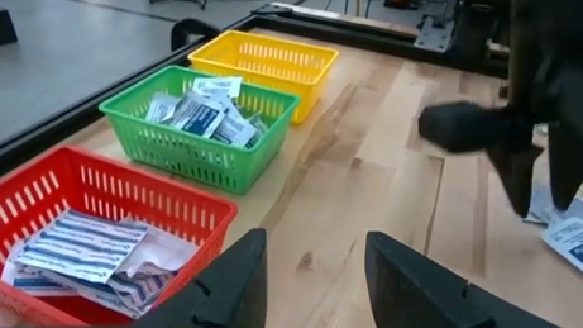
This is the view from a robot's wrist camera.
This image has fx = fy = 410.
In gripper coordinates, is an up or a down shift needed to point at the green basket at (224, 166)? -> Move the gripper down.
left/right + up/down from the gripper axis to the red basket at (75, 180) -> Shift 169 mm left and 54 mm down.
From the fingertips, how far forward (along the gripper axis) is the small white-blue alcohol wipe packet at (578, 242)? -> About 205 mm, forward only.
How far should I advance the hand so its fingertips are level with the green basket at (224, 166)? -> That'd be 226 mm.
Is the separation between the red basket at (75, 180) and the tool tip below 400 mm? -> yes
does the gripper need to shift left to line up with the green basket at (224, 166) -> yes
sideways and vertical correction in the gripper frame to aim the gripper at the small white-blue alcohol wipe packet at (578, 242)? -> It's 237 mm right and 113 mm down.
